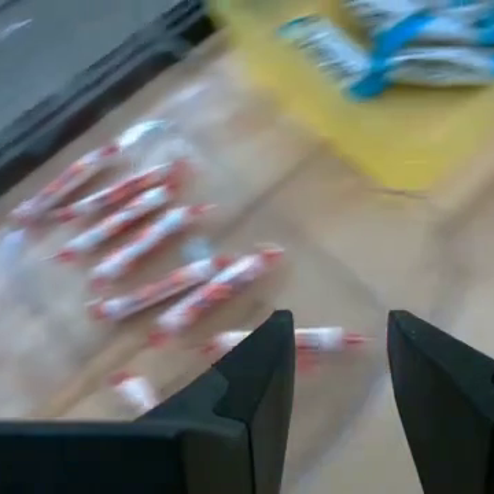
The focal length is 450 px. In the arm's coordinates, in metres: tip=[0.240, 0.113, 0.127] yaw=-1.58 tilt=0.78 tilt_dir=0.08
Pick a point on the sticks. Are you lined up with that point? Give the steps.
Sticks: at (144, 243)
Going straight down, the gripper lands at: (345, 394)
Offset right in the picture ≈ -0.116 m
Offset up in the picture ≈ 0.086 m
Picture right, in the arm's axes = (cos(yaw), sin(yaw)) = (cos(-1.58), sin(-1.58)) = (-0.009, -1.000)
Picture up, in the arm's axes = (-sin(yaw), cos(yaw)) = (1.000, -0.009)
Move = offset right × picture right + offset up × picture up = -0.116 × (-0.009, -1.000) + 0.086 × (1.000, -0.009) = (0.087, 0.115) m
Target = tip + move = (0.240, 0.113) + (0.087, 0.115) = (0.327, 0.228) m
Length of the move = √(0.087² + 0.115²) = 0.144 m
Lined up (within 0.02 m)? 0.144 ≥ 0.02, so no
